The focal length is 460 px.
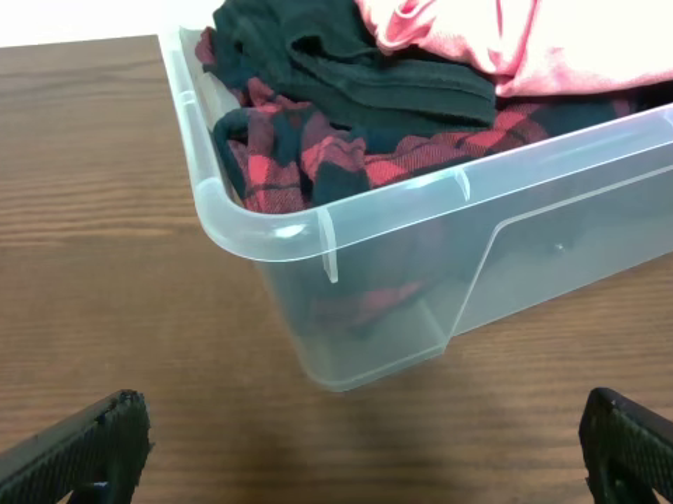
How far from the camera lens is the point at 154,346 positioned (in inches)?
10.15

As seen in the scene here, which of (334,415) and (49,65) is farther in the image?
(49,65)

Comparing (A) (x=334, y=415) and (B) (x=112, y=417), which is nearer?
(B) (x=112, y=417)

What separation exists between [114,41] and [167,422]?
49.7cm

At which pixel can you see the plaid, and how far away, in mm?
(325, 156), 154 mm

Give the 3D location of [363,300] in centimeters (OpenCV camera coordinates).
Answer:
(1.0, 1.8, 16.6)

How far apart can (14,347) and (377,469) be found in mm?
215

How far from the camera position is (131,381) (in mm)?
244

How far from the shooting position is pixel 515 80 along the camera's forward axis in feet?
0.619

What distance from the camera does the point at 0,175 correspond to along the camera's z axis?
0.379 meters

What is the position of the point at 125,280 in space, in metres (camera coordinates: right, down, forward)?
(-0.133, 0.018, 0.291)

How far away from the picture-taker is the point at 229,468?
0.210 metres

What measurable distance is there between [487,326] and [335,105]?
14.3 cm

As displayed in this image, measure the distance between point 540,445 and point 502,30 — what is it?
0.183 meters

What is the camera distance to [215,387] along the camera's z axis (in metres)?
0.238

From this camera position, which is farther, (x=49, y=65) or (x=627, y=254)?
(x=49, y=65)

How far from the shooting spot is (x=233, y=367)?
9.64 inches

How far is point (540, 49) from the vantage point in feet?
0.586
